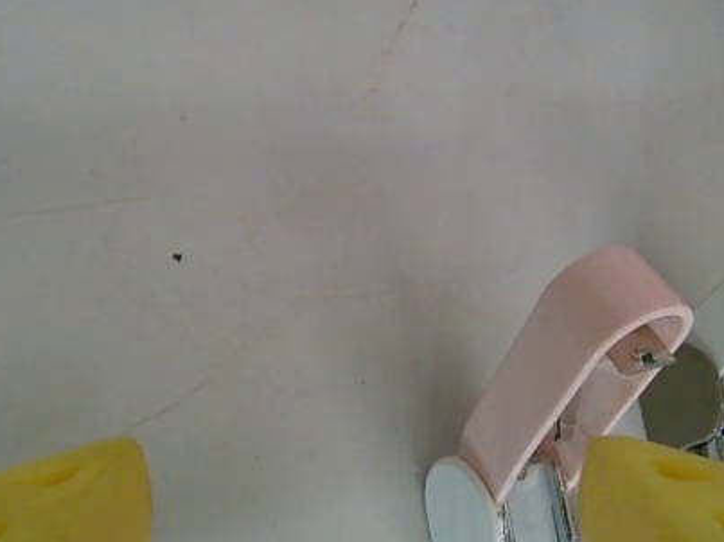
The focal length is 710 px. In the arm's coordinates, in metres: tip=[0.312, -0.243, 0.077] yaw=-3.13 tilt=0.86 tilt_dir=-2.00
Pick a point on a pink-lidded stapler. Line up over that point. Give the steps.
Pink-lidded stapler: pixel (606, 323)
Going straight down, the gripper lands at: (235, 461)
Offset right in the image ~ 0.041 m
Offset up in the image ~ 0.022 m
Image right, in the arm's axes = (cos(yaw), sin(yaw)) = (cos(-3.13), sin(-3.13)) = (-1.000, -0.012)
Image up, in the arm's axes = (-sin(yaw), cos(yaw)) = (0.012, -1.000)
Move = offset right * image right + offset up * image up = 0.041 * (-1.000, -0.012) + 0.022 * (0.012, -1.000) = (-0.041, -0.022) m
Goal = tip + move = (0.312, -0.243) + (-0.041, -0.022) = (0.271, -0.265) m
Distance to move = sqrt((-0.041)**2 + (-0.022)**2) = 0.047 m
Lined up before the move (within 0.02 m)? 0.047 >= 0.02, so no
